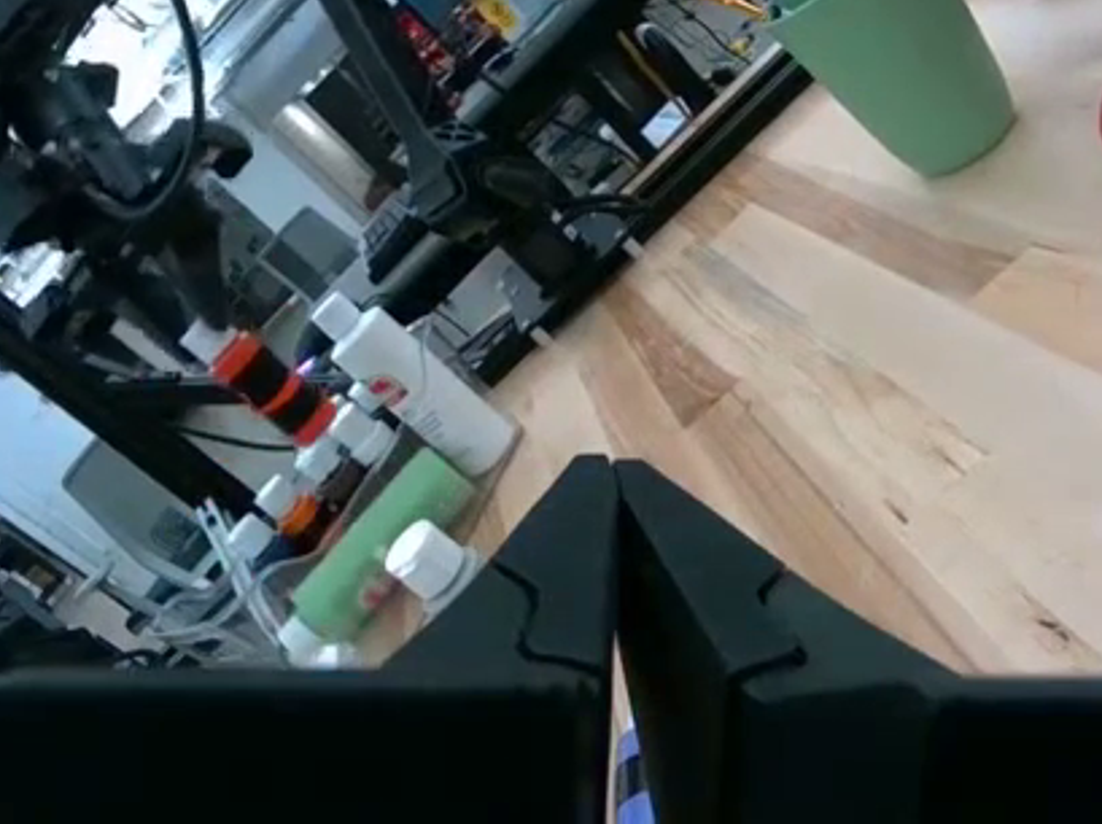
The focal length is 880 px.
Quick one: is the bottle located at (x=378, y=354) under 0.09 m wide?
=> Yes
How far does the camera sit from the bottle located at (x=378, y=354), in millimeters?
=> 594 mm
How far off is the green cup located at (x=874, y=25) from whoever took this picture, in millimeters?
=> 409 mm
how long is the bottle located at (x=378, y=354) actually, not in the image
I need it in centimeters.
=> 16.6 cm
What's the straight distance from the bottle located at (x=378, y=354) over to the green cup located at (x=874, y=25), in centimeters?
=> 35.8 cm
